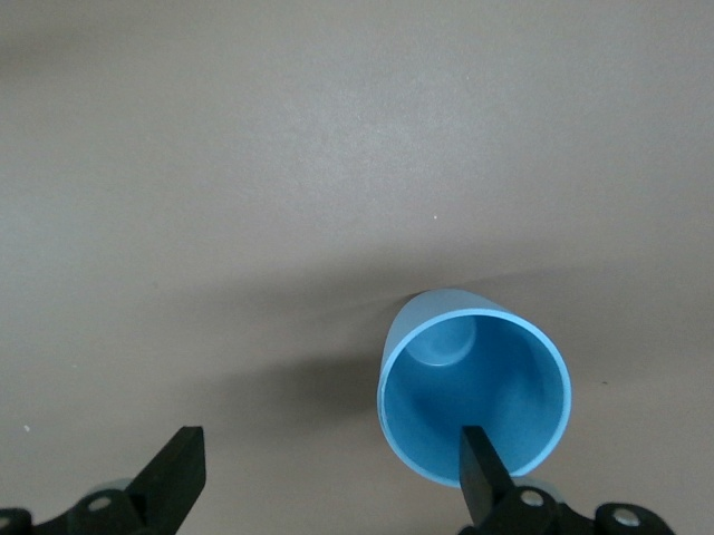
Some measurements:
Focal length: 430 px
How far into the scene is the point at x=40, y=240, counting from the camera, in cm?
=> It's roughly 27.1 cm from the lens.
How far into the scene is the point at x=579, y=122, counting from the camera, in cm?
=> It's roughly 25.2 cm from the lens.
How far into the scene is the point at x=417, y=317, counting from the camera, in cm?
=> It's roughly 20.3 cm from the lens.
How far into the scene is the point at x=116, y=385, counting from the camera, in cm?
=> It's roughly 28.8 cm from the lens.
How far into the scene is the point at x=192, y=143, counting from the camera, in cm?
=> It's roughly 25.9 cm from the lens.
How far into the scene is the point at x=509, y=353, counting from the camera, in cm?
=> It's roughly 24.1 cm from the lens.
